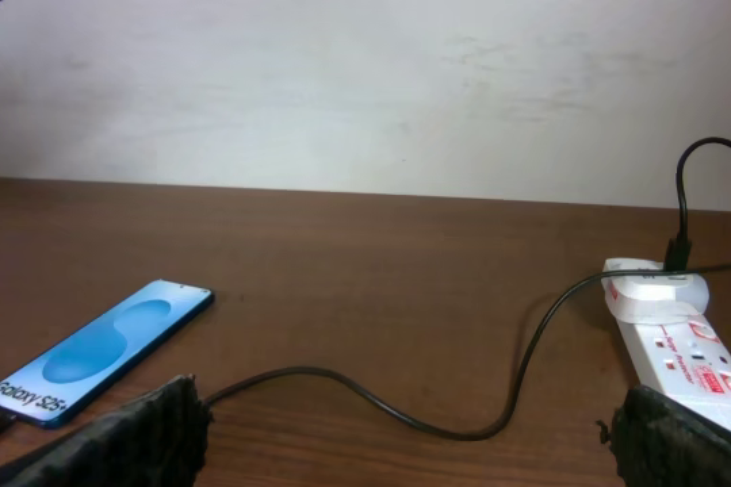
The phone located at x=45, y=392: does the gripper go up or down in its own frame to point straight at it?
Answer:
Down.
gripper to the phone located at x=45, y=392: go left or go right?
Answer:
Left.
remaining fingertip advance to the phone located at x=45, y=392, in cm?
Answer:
15.9 centimetres.
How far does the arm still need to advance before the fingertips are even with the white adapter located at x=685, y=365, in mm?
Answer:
169 millimetres.
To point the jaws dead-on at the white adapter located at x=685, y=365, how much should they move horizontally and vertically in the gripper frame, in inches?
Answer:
7.4 inches right and 5.2 inches down.
